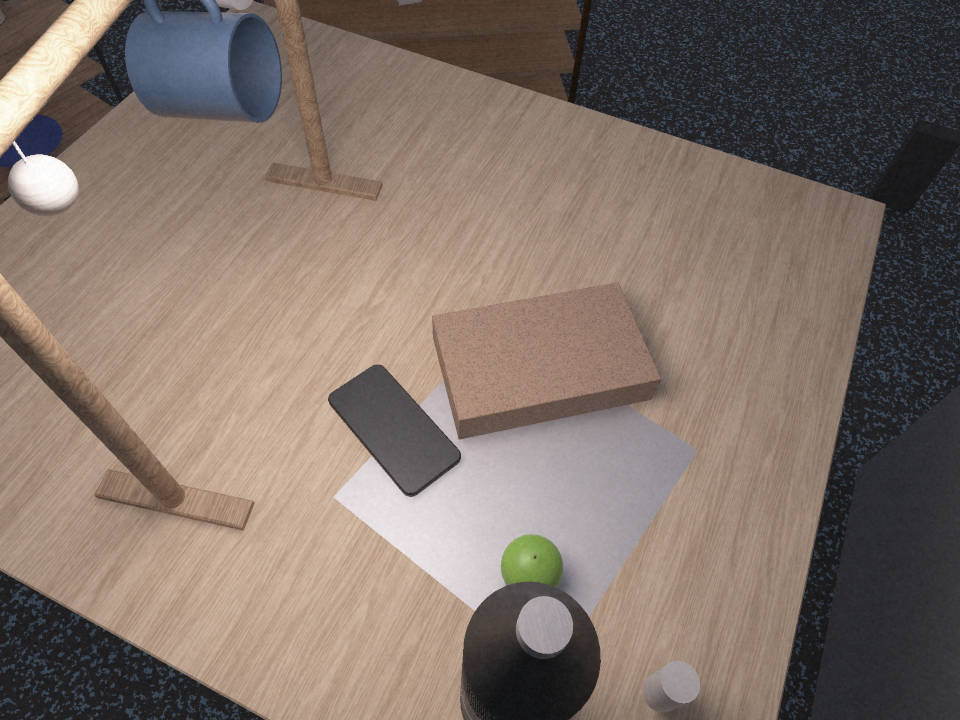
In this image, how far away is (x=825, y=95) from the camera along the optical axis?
2216 mm

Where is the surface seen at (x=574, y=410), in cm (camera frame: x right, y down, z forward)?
(10.6, 5.7, 79.4)

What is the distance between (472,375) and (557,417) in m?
0.110

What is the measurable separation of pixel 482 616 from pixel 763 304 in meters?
0.624

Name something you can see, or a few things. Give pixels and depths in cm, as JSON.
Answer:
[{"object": "box", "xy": [542, 359], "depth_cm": 78.9}, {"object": "bottle", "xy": [528, 656], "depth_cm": 39.4}]

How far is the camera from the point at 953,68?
2.313m

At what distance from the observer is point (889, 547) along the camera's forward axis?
1.232 metres

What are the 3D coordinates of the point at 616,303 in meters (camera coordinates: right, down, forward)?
(0.161, -0.067, 0.835)

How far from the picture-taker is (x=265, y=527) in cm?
72.5

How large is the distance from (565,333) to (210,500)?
1.384 feet

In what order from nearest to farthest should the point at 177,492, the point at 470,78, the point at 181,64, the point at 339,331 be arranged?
the point at 181,64 → the point at 177,492 → the point at 339,331 → the point at 470,78

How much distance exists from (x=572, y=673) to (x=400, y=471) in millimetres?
373

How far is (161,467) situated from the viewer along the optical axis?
26.35 inches

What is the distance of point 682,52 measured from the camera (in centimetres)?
231.2

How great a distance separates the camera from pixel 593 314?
82.5 centimetres

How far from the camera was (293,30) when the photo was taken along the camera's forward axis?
78.1 cm

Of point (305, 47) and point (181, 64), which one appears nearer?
point (181, 64)

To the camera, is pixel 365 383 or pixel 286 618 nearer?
pixel 286 618
